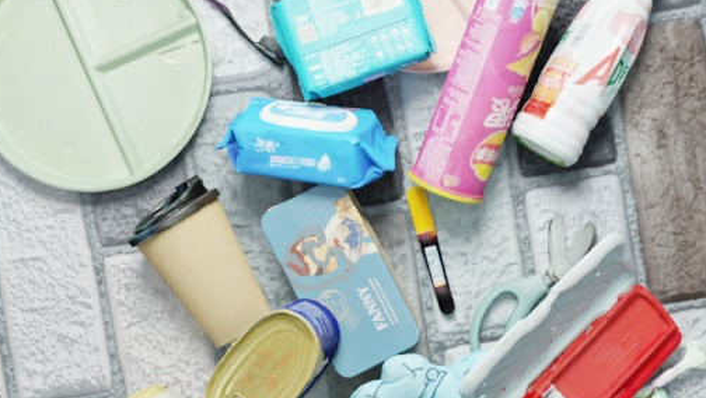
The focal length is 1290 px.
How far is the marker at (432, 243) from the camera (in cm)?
119.2
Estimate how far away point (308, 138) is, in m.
1.122
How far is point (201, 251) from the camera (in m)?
1.119
